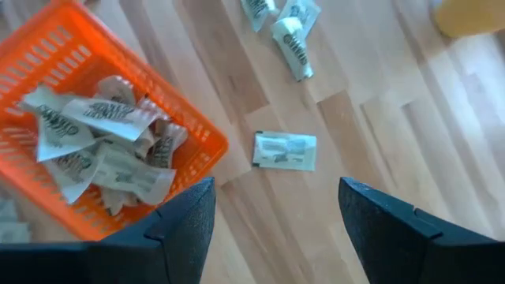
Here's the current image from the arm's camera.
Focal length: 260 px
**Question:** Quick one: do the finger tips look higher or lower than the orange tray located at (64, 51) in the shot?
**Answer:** lower

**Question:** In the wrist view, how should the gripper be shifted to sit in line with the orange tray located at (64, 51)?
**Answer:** left 15.9 centimeters / up 5.3 centimeters

